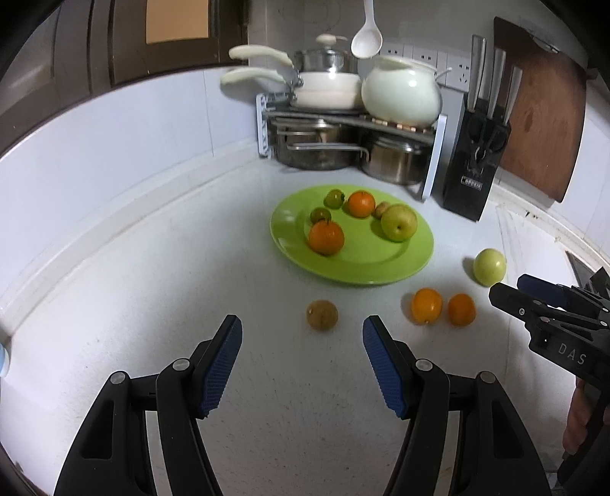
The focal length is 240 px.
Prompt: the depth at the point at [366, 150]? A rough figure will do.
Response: about 43 cm

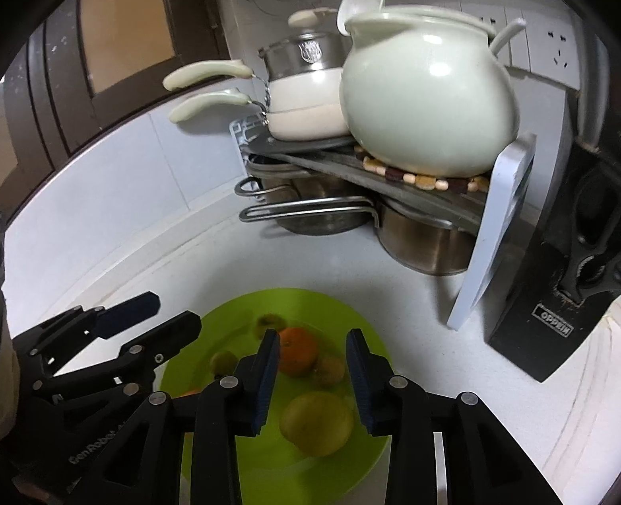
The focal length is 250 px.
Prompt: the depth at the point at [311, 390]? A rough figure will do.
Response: about 18 cm

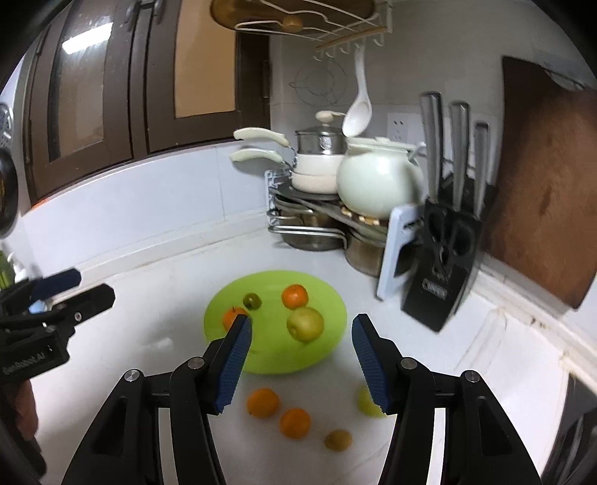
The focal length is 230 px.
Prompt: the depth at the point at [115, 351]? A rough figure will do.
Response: about 26 cm

